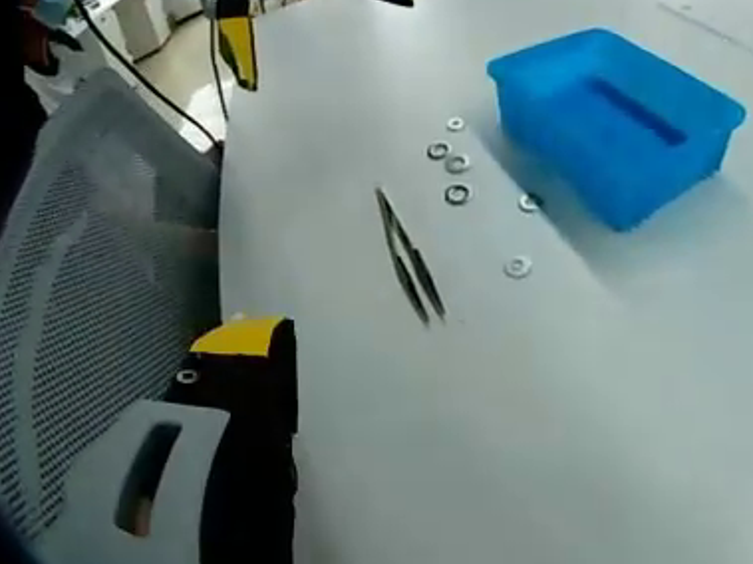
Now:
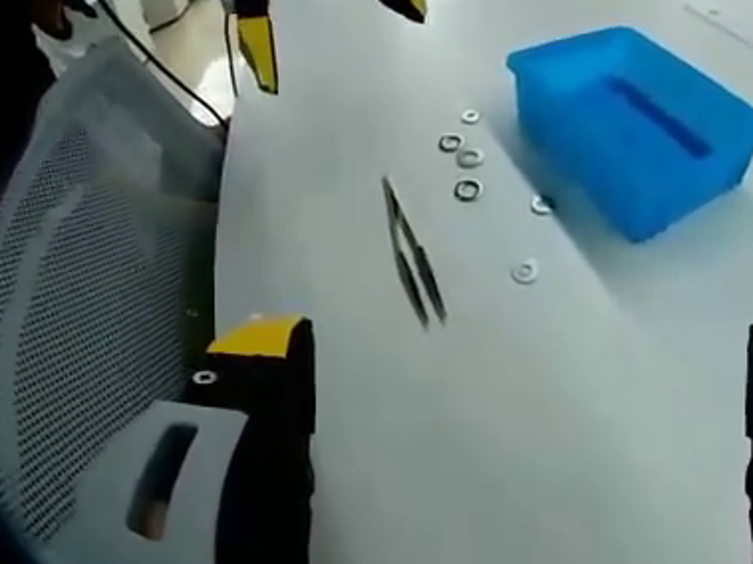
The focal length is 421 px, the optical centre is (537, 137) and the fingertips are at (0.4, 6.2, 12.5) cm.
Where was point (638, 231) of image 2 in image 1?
[622, 221]
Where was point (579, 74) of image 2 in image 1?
[558, 77]
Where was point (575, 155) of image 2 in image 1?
[557, 154]
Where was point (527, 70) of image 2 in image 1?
[507, 76]
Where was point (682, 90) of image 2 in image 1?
[658, 85]
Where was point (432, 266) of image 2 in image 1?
[429, 268]
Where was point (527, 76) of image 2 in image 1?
[508, 82]
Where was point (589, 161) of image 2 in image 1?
[571, 159]
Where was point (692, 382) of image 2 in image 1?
[685, 364]
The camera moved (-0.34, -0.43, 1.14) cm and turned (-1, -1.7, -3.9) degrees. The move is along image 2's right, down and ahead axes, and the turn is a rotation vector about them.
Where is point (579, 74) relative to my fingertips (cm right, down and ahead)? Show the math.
Same point in image 1: (558, 77)
Lens distortion: small
With the camera's turn undone = (558, 77) rotated by (1, 1.7, 3.9) degrees = (575, 71)
Disparity in x = 575 - 579 = -4 px, too small to triangulate
Depth ≈ 35.7 cm
Right of the camera = (x - centre x) × depth / focal length = (579 - 537) × 35.7 / 421 = 3.6 cm
Down from the camera = (y - centre y) × depth / focal length = (74 - 137) × 35.7 / 421 = -5.3 cm
Offset = (right, down, depth) - fingertips = (3.6, -5.3, 35.7) - (0.4, 6.2, 12.5) = (3.2, -11.5, 23.2) cm
Is that point where the fingertips would close? no
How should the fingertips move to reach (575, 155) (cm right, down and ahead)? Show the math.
Same point in image 1: (557, 154)
Lens distortion: small
With the camera's turn undone = (557, 154) rotated by (1, 1.7, 3.9) degrees = (569, 148)
Disparity in y = 148 - 155 = -7 px, too small to triangulate
Depth ≈ 27.3 cm
Right of the camera = (x - centre x) × depth / focal length = (575 - 537) × 27.3 / 421 = 2.5 cm
Down from the camera = (y - centre y) × depth / focal length = (155 - 137) × 27.3 / 421 = 1.2 cm
Offset = (right, down, depth) - fingertips = (2.5, 1.2, 27.3) - (0.4, 6.2, 12.5) = (2.1, -5.0, 14.8) cm
Is that point where the fingertips would close? no
